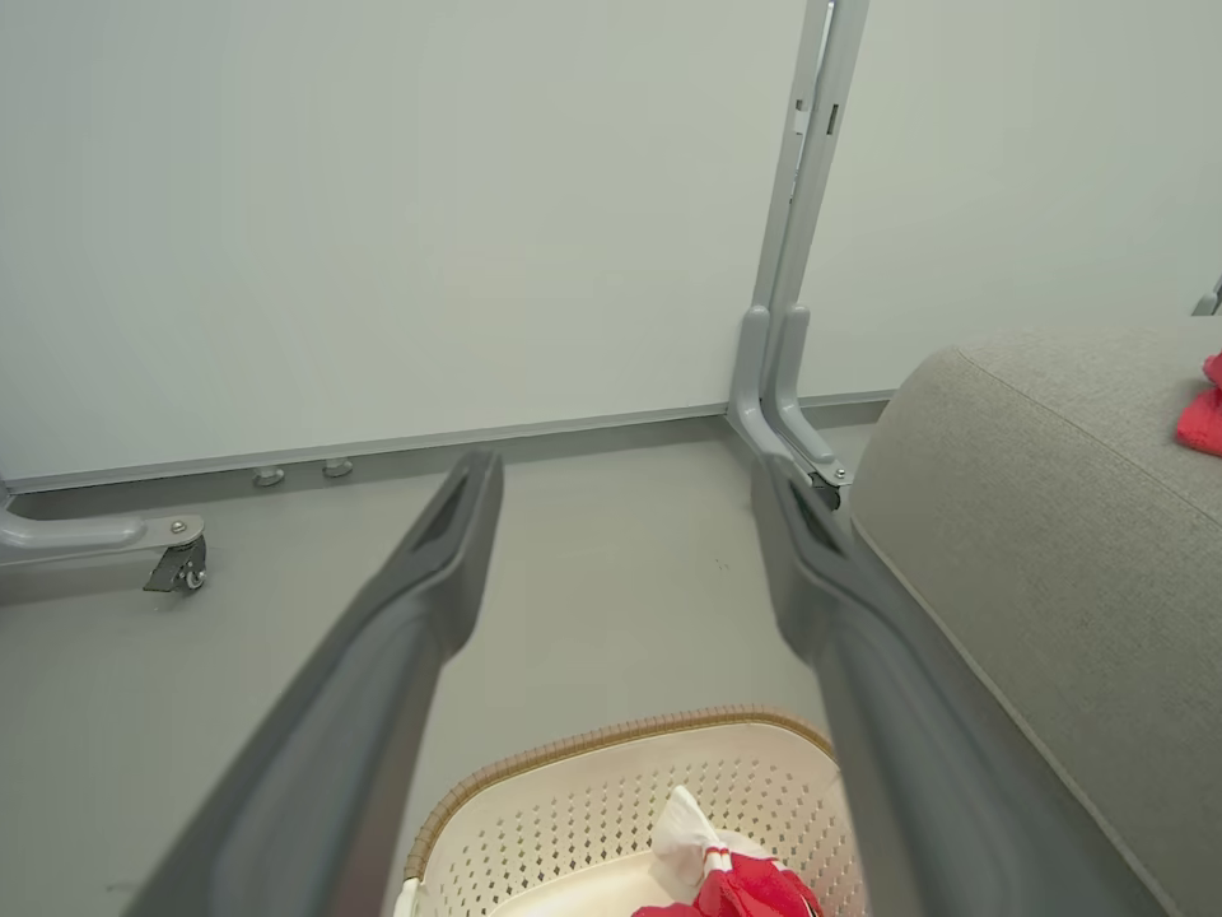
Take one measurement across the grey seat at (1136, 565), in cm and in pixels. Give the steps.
True size ~ 43.2 cm
Edges: (1133, 330), (1142, 874)
Size in the image = sqrt((1142 - 1133)**2 + (874 - 330)**2) = 544 px
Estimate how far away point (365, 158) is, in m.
0.632
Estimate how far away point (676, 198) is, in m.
0.757
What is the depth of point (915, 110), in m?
0.783
